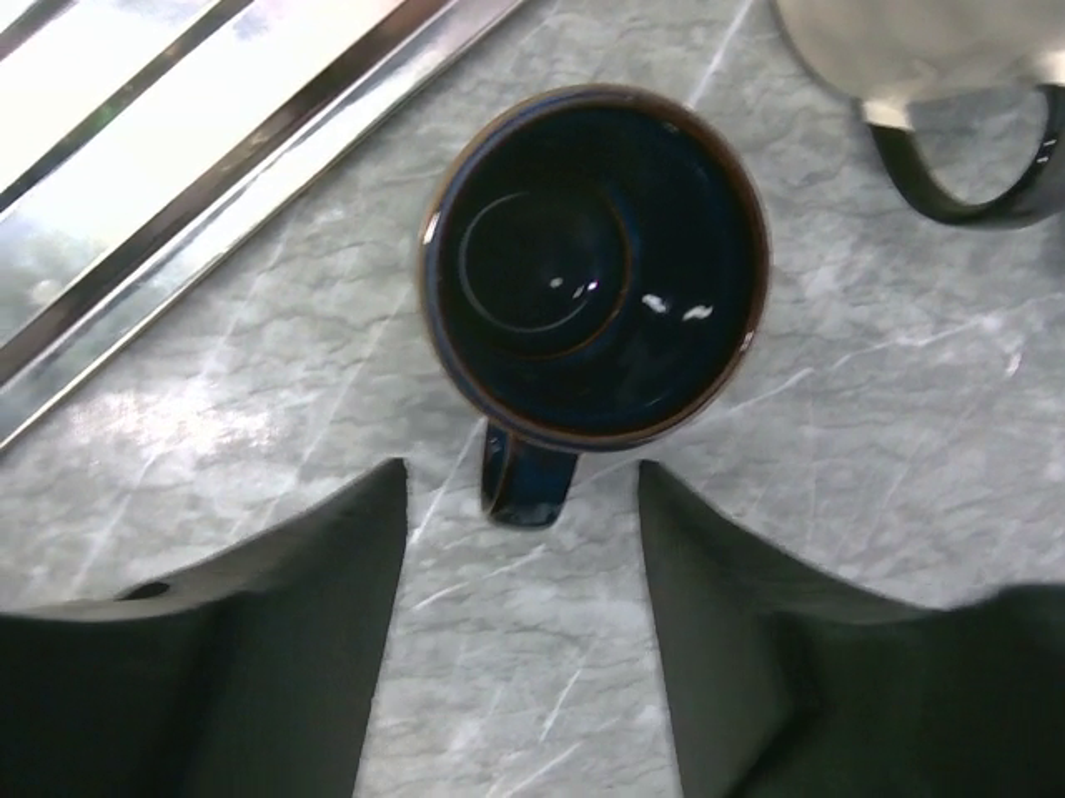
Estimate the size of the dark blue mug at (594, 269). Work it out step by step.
Actual span ≈ 6.2 cm
Endpoints: (539, 97), (649, 441)
Span in pixels = √((649 - 539)² + (441 - 97)²) = 361 px
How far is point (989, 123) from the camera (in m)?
0.21
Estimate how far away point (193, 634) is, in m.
0.06
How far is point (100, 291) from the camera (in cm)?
16.6
